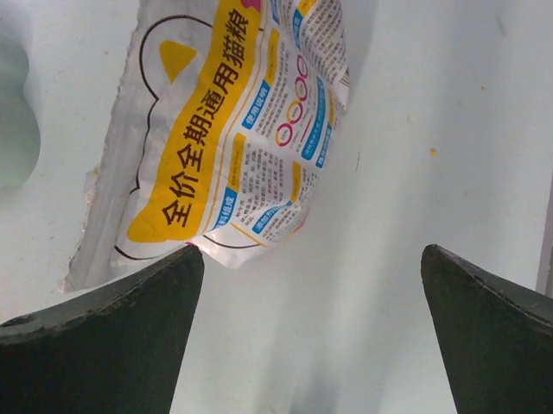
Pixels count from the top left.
Q: Can you estimate how far pixel column 143, row 214 is from pixel column 479, row 140, in cm? A rough figure will do.
A: 41 cm
Q: Can you estimate how far pixel column 542, row 335 is from pixel column 251, row 132, in cm? A rough figure will do.
A: 22 cm
Q: Can you estimate how far pixel column 468, row 107 is from pixel column 457, row 332, in cm? A rough figure will do.
A: 42 cm
Q: Pixel column 143, row 214 and pixel column 542, row 335: which of them is farther from the lens?
A: Pixel column 143, row 214
Q: What's the range from the camera to pixel column 251, row 132, in cm? A rough figure will do.
A: 26 cm
Q: Pixel column 176, row 78 is it farther from camera than pixel column 479, row 140? Write 1 for yes and 0 for no.
A: 0
Q: Depth comparison between pixel column 468, row 107 and pixel column 457, row 332: which is farther?
A: Pixel column 468, row 107
